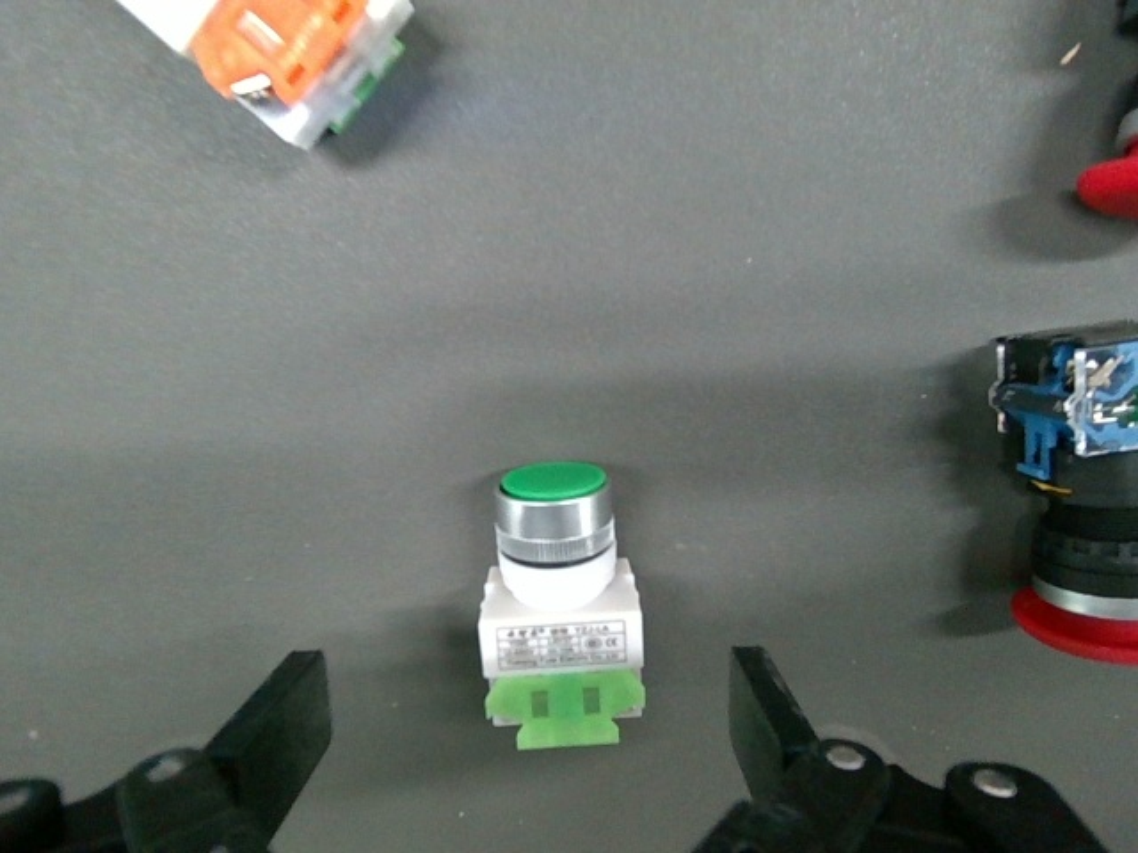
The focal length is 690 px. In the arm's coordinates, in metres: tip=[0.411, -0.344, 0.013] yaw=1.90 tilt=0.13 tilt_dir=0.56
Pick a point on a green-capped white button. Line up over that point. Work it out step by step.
Green-capped white button: at (555, 606)
Spot straight below the gripper: (531, 694)
Error right in the image ~ 0.006 m
Error up in the image ~ 0.024 m
Image right, in the arm's axes = (cos(yaw), sin(yaw)) = (cos(1.90), sin(1.90)) = (-0.323, 0.946)
Image up, in the arm's axes = (-sin(yaw), cos(yaw)) = (-0.946, -0.323)
Move = error right * image right + error up * image up = 0.006 * (-0.323, 0.946) + 0.024 * (-0.946, -0.323) = (-0.025, -0.002) m
New position = tip + move = (0.411, -0.344) + (-0.025, -0.002) = (0.386, -0.346) m
Length of the move = sqrt((-0.025)**2 + (-0.002)**2) = 0.025 m
Lined up before moving (within 0.02 m)? 0.025 >= 0.02, so no
